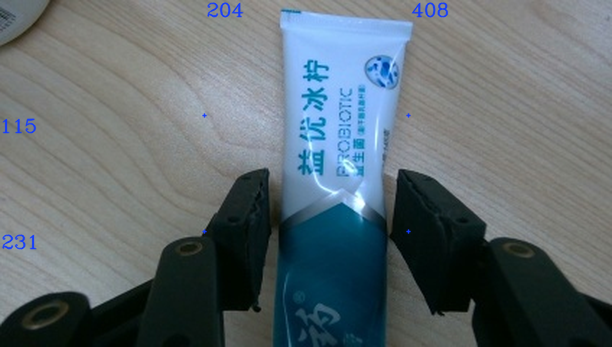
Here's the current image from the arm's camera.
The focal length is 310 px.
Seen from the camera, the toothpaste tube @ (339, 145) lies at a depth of 10 cm.
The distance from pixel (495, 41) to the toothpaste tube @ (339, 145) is 8 cm.
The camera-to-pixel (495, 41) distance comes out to 12 cm.
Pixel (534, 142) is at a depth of 12 cm.
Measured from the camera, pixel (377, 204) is 8 cm away.
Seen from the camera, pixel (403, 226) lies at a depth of 9 cm.
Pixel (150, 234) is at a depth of 11 cm.
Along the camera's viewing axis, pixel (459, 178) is 11 cm out.
